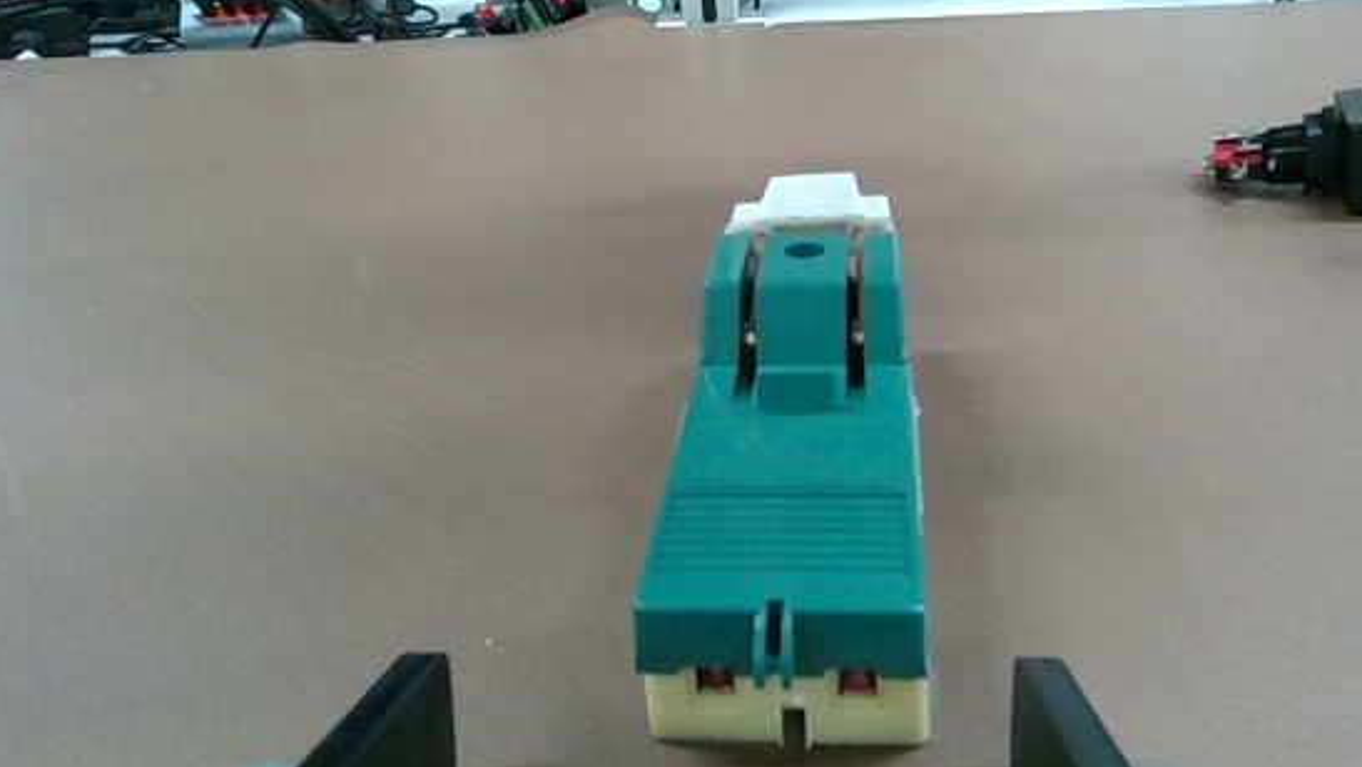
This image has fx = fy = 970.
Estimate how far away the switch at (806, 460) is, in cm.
16.8
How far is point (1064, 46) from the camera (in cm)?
60.8
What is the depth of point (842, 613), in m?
0.137
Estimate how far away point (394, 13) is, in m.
0.813
